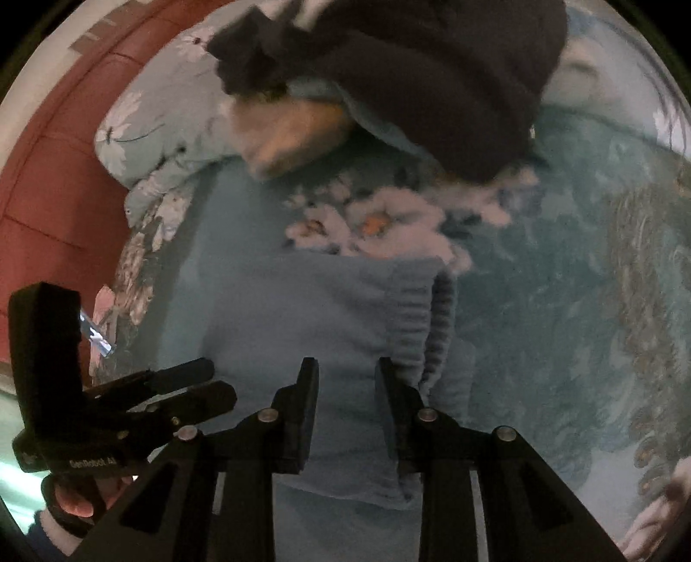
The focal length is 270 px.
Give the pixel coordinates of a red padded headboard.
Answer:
[47,182]

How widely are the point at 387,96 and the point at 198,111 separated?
13.97 inches

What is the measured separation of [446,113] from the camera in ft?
0.43

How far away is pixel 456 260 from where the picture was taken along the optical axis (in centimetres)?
16.6

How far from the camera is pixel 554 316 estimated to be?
124mm

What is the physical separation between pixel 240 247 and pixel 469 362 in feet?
0.85

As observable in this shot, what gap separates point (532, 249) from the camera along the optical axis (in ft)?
0.46

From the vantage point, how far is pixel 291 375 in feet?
0.60

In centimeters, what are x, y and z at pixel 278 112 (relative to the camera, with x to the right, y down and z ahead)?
(-7.3, -20.8, 24.1)

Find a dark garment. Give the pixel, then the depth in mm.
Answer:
[432, 78], 118 mm

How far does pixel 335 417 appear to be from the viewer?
15.7 cm

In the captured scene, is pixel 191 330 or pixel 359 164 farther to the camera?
pixel 191 330

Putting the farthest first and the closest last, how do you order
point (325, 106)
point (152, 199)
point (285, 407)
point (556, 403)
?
point (152, 199) → point (325, 106) → point (556, 403) → point (285, 407)

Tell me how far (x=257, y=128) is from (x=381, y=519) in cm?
39.6

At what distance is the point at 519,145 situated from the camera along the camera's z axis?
13.6 cm

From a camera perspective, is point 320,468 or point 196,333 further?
point 196,333

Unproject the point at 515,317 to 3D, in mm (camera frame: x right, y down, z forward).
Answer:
(105, 12, 137)

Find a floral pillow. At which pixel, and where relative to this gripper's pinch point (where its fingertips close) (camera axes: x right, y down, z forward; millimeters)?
(159, 126), offset (-361, -372, 217)

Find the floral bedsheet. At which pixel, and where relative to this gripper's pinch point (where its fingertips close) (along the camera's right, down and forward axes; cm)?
(539, 268), offset (12.4, -5.5, 0.6)

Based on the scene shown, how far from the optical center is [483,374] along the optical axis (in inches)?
5.47

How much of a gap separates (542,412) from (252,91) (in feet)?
1.36
